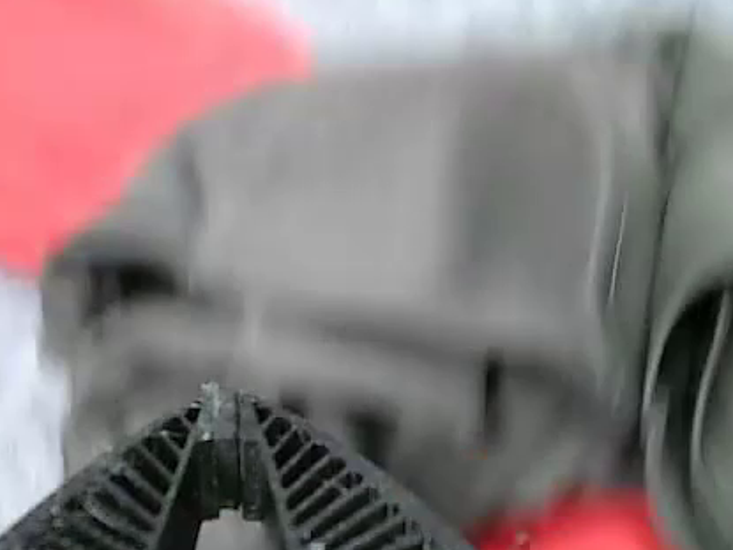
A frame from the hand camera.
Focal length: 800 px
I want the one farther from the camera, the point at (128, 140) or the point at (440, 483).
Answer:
The point at (128, 140).
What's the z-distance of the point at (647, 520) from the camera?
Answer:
18.3 cm.
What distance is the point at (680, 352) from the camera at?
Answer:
18.5 cm.
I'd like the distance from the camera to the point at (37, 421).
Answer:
20.3 cm.
